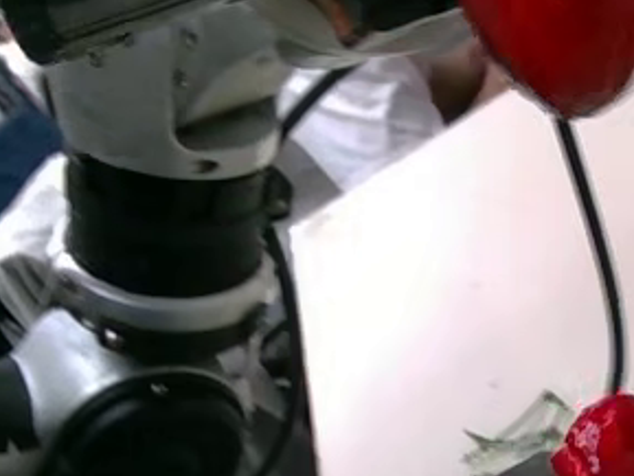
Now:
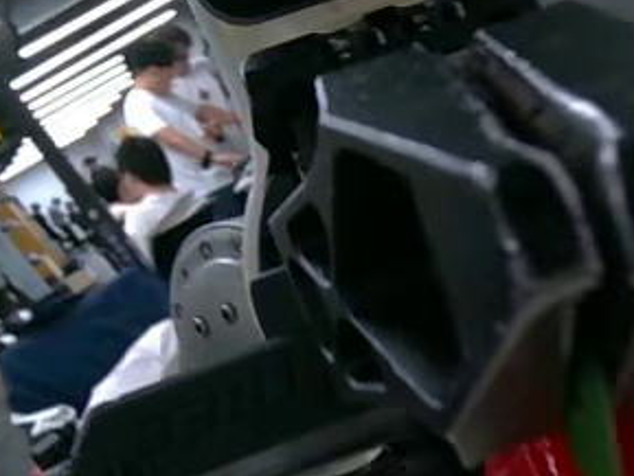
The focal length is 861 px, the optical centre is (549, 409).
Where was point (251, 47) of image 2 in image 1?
out of view
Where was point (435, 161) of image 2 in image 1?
out of view
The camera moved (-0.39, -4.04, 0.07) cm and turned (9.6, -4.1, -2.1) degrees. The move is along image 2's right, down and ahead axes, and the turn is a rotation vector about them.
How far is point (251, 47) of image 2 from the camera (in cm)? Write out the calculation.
Match in image 1: out of view, so can't triangulate
Estimated depth ≈ 12.2 cm
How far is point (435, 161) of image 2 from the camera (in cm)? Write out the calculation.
Match in image 1: out of view, so can't triangulate
Estimated depth ≈ 6.1 cm
